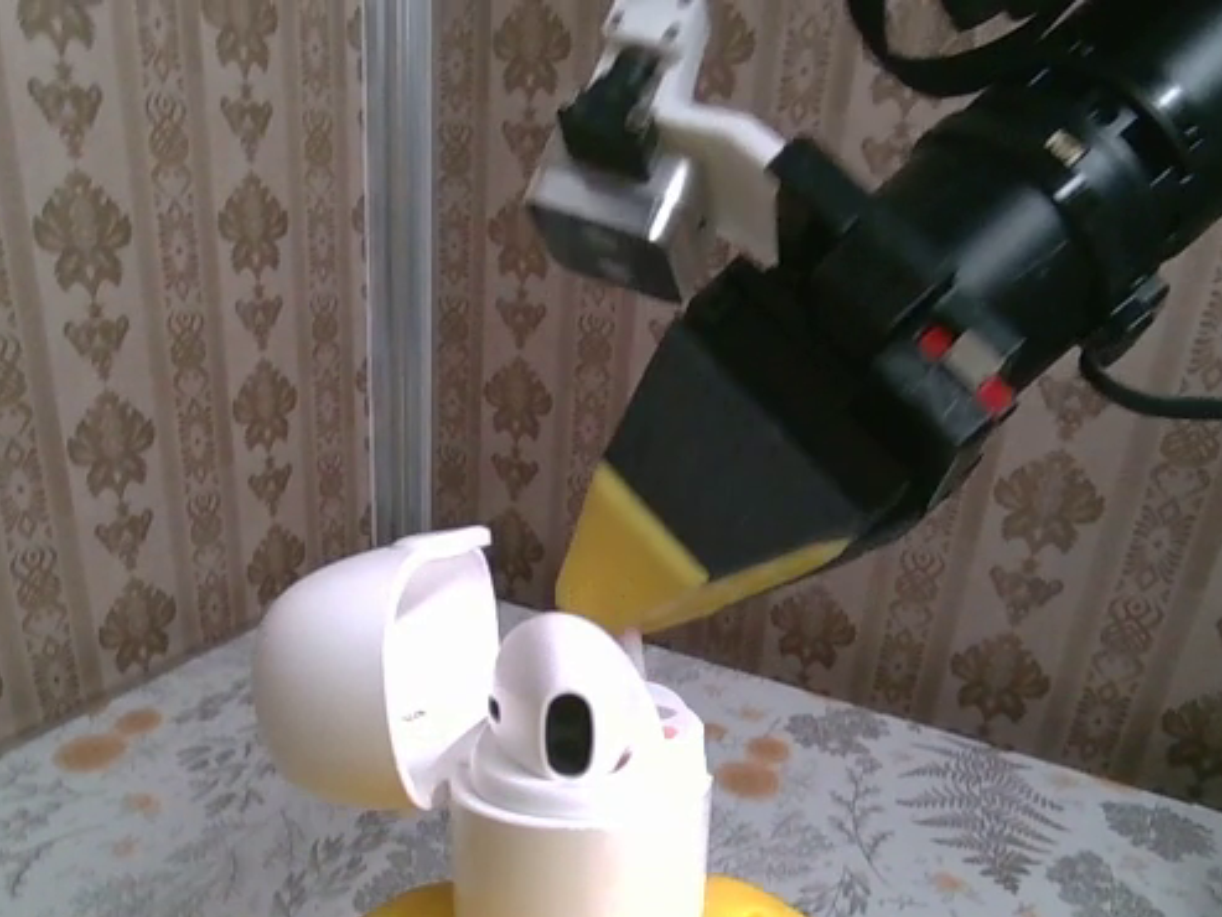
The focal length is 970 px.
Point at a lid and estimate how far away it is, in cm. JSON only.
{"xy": [373, 670], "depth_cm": 6.9}
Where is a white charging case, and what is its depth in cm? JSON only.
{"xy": [583, 868], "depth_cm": 6.8}
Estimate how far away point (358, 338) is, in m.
0.842
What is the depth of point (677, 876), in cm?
7.2
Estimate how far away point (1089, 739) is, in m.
0.690
